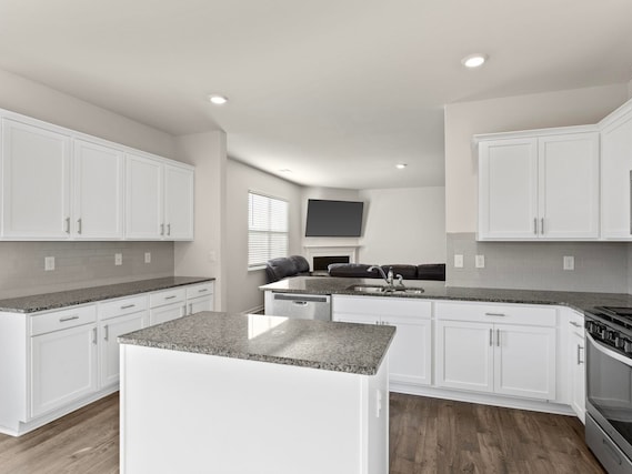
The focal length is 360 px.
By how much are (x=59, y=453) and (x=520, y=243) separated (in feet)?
12.7

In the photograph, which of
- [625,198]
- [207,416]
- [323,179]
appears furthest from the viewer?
[323,179]

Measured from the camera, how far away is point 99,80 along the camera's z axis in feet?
9.93

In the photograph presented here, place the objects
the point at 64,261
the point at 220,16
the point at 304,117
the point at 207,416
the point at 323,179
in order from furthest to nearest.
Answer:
the point at 323,179
the point at 304,117
the point at 64,261
the point at 220,16
the point at 207,416

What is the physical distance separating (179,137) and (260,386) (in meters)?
3.94

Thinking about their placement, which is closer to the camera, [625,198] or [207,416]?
[207,416]

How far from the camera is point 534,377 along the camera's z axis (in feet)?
9.19

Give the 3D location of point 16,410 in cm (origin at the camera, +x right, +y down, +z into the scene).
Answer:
(-206, 119, 252)

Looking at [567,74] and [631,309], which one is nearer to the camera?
[631,309]

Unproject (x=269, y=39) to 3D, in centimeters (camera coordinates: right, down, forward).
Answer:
(-31, -130, 240)

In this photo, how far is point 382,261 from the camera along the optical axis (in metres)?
9.28

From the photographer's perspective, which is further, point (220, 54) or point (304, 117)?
point (304, 117)

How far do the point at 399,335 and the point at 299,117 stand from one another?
2.45 metres

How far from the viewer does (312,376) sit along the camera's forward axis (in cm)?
143

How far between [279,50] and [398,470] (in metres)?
2.81

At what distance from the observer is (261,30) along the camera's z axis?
230 cm

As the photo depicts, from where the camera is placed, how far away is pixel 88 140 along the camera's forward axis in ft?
10.5

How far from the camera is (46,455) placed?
91.0 inches

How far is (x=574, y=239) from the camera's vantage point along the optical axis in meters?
2.91

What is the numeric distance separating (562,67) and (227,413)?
10.7 ft

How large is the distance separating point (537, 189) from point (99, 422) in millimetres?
3889

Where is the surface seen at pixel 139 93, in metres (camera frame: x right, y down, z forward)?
(-1.59, -1.29, 3.30)

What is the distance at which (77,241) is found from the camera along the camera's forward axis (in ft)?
10.9
